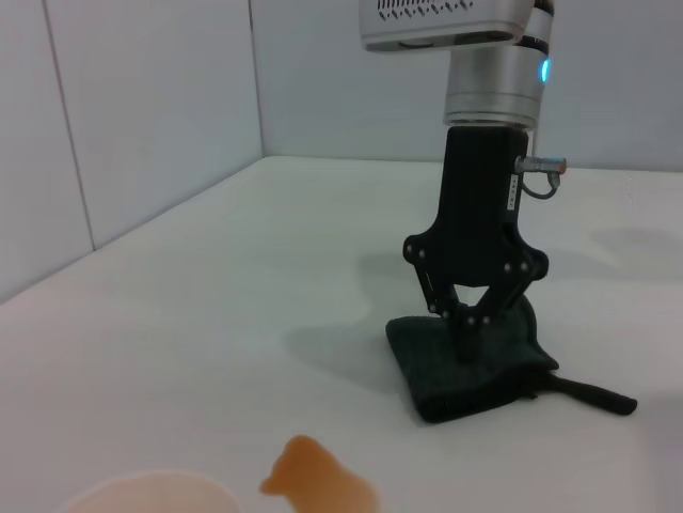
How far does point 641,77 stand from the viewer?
80.3 cm

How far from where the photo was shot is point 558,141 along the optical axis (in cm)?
86.2

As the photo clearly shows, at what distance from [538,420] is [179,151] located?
540mm

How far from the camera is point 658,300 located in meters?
0.520

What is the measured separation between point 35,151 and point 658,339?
52.5 cm

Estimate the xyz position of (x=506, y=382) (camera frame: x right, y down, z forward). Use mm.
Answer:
(107, 76, 406)

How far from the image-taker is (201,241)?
670 millimetres

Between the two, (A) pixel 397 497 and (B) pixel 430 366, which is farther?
(B) pixel 430 366

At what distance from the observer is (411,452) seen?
14.32 inches

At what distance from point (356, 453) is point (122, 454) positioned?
133 mm

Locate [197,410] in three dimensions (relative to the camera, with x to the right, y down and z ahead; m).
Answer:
(-0.085, 0.094, 0.406)

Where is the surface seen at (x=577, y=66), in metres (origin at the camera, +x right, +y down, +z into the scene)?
(0.303, -0.240, 0.817)

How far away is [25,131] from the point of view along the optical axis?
0.561 meters

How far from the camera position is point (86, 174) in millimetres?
634

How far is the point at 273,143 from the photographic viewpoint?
0.973 metres

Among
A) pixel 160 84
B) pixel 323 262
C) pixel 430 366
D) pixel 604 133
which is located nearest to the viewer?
pixel 430 366

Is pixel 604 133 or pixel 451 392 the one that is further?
pixel 604 133

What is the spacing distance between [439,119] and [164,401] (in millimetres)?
609

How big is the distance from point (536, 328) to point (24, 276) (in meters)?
0.432

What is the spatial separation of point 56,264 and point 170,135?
219mm

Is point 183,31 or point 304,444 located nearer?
point 304,444

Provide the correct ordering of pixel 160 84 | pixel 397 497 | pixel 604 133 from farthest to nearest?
pixel 604 133 → pixel 160 84 → pixel 397 497

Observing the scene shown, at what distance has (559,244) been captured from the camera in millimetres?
635
